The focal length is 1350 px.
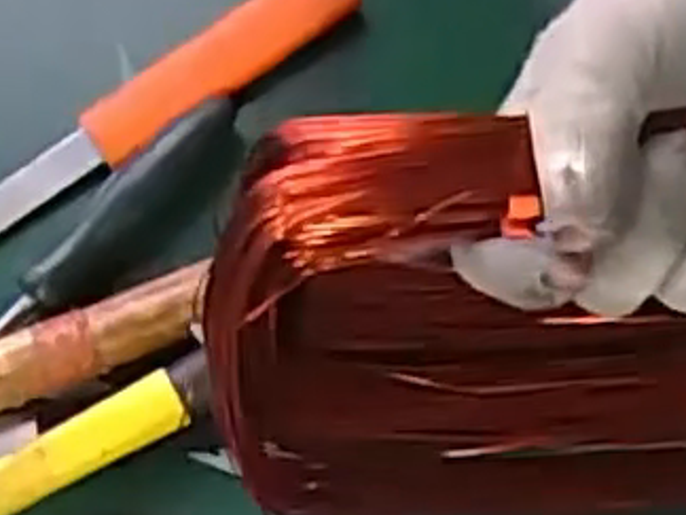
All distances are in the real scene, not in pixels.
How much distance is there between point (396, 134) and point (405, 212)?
0.79 inches

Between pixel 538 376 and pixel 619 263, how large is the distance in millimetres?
82

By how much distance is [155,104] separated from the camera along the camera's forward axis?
0.521 m

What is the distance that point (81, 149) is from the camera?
0.515 metres

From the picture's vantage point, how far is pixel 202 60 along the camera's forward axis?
526 mm

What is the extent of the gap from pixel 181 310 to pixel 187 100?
91mm

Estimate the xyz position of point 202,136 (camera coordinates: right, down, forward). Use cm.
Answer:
(-5.4, -4.6, 51.7)

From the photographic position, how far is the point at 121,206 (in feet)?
1.657

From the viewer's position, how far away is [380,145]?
33.9 cm

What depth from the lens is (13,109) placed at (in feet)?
1.850

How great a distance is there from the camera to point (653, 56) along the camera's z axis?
0.325 metres

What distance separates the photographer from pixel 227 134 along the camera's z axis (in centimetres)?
52.1

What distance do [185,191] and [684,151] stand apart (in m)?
0.235

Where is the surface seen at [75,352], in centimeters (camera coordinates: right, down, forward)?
(-9.6, 3.4, 47.7)

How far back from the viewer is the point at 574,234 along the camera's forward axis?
31.6 centimetres

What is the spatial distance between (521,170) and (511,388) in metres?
0.088

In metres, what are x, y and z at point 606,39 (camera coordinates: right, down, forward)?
(0.063, -0.052, 0.327)

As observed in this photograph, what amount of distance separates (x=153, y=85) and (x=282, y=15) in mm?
57
